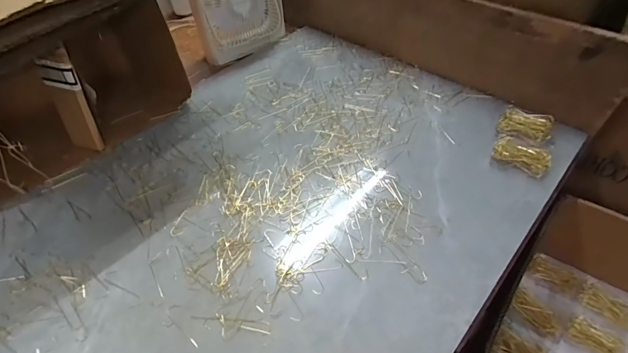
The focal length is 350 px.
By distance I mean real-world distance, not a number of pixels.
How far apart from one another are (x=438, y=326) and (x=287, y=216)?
217mm

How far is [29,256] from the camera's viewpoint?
442 millimetres

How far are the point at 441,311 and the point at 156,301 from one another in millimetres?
313

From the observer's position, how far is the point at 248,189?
492 mm

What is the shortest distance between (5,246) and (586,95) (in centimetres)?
82.6

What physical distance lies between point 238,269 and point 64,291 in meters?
0.202

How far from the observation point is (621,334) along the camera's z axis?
55.0 cm

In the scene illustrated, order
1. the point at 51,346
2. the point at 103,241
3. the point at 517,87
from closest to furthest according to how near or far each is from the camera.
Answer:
the point at 51,346 → the point at 103,241 → the point at 517,87

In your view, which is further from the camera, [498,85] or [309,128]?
[498,85]

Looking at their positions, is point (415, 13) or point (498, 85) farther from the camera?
point (498, 85)

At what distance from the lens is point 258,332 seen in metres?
0.363

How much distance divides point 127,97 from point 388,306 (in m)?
0.583

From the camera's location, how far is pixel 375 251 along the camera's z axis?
417 millimetres

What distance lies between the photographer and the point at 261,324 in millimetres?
368

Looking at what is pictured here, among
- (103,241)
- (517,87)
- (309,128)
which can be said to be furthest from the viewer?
(517,87)

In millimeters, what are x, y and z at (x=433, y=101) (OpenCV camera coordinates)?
(214, -134, 622)

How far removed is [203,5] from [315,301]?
60.8 cm

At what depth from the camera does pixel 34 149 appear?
23.31 inches

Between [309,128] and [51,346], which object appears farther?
[309,128]

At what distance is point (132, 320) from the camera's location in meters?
0.380

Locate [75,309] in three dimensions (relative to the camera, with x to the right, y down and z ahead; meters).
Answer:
(-0.269, 0.149, 0.392)

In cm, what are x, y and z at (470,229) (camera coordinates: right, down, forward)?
(19.4, 6.6, 43.2)

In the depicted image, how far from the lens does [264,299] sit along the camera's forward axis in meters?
0.385
